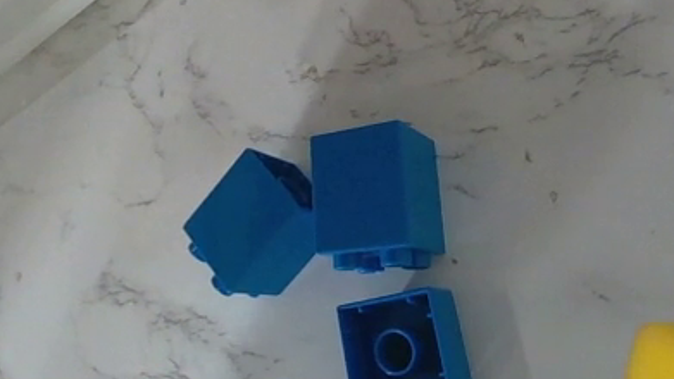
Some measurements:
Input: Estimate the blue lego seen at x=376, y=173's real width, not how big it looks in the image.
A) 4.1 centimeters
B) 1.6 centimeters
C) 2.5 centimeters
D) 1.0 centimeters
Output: A
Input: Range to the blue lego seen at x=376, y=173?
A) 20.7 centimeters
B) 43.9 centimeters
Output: A
